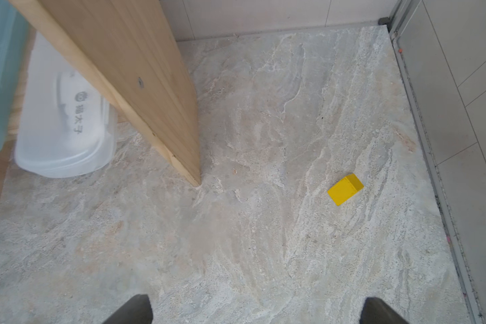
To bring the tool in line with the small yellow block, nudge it right.
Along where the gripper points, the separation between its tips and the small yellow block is 26.4 cm.
